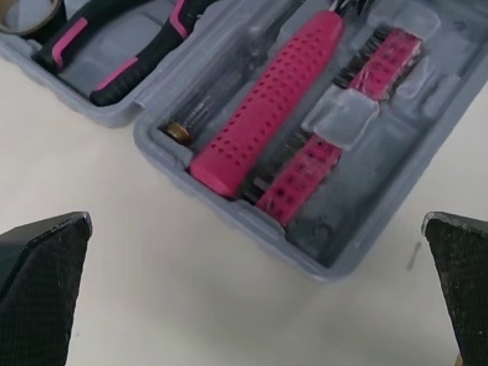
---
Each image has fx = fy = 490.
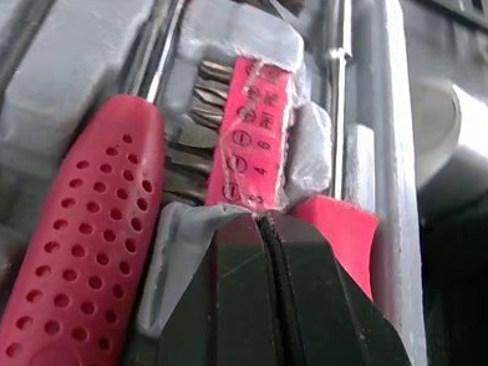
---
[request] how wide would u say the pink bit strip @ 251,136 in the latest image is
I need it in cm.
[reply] 1.7
